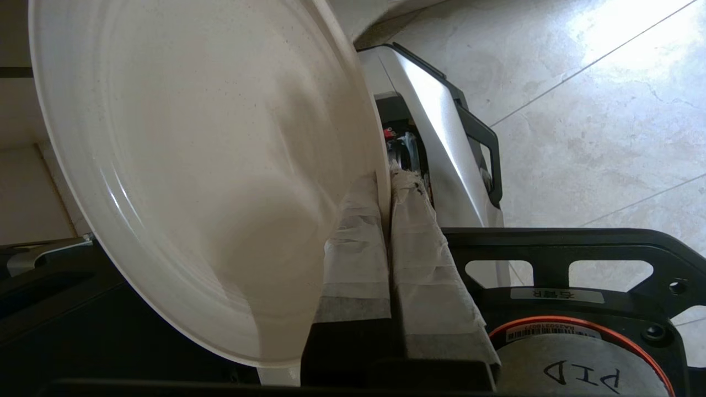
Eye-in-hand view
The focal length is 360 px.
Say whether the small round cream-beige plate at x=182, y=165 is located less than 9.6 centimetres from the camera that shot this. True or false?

false

